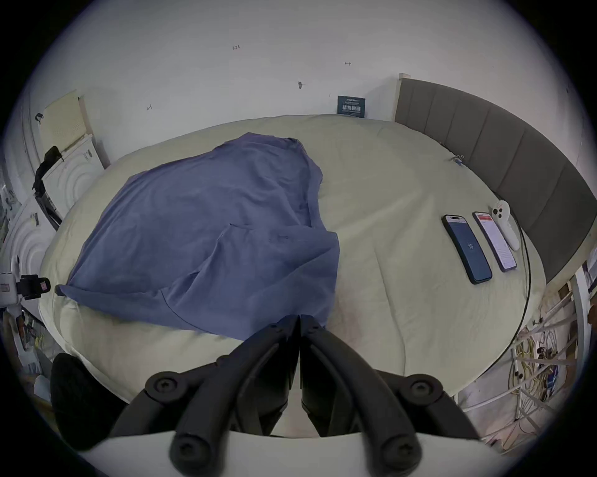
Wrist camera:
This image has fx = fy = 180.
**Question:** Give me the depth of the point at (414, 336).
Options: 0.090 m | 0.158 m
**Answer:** 0.158 m

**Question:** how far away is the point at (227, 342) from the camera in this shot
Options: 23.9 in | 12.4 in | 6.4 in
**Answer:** 6.4 in

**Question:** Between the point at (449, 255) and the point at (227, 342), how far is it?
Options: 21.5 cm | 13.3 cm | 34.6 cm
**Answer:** 34.6 cm

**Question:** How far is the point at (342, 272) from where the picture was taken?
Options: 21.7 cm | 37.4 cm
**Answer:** 21.7 cm

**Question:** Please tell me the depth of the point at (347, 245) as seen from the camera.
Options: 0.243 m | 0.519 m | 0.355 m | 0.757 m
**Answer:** 0.243 m

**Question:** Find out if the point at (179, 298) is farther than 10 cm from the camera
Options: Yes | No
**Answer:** Yes

